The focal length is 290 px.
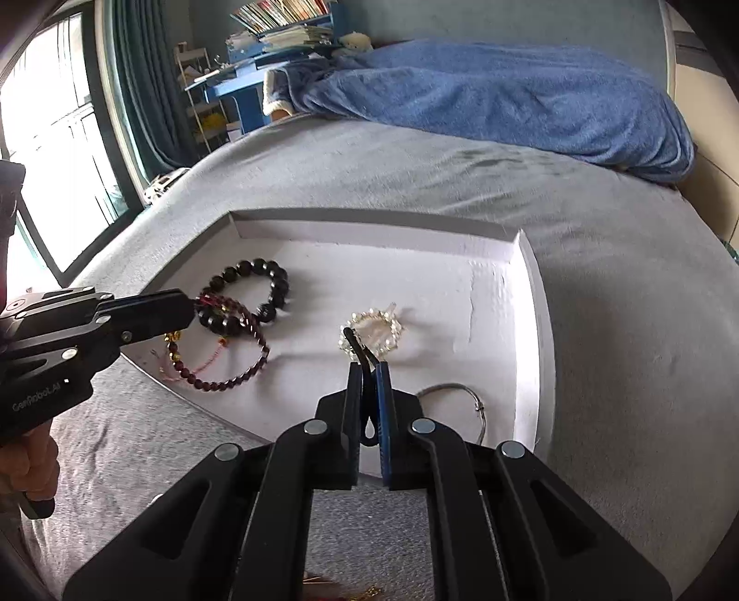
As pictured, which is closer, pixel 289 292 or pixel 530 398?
pixel 530 398

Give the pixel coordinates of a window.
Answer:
[51,139]

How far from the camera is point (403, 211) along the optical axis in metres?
0.221

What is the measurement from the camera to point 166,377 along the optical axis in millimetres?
171

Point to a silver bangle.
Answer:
(462, 393)

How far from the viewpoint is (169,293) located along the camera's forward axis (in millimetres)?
120

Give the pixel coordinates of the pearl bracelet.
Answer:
(374,331)

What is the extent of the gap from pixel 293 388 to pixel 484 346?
0.121 metres

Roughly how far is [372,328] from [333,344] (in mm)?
27

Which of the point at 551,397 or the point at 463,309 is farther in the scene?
the point at 463,309

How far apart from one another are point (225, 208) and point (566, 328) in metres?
0.441

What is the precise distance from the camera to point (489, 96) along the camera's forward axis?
0.551 meters

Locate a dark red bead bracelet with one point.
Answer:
(240, 375)

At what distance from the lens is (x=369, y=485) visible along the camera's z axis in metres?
0.119

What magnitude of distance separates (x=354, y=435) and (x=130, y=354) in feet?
0.686

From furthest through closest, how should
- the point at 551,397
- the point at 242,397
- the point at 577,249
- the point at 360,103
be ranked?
1. the point at 360,103
2. the point at 577,249
3. the point at 242,397
4. the point at 551,397

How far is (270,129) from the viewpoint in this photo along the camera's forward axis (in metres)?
0.647

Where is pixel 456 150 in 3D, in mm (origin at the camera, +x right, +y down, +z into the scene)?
(172, -290, 465)

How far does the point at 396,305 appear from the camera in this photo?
0.199 m

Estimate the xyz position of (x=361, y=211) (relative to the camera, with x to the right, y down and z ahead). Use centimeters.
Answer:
(-0.4, -7.8, 23.3)

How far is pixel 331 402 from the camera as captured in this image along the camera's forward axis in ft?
0.305
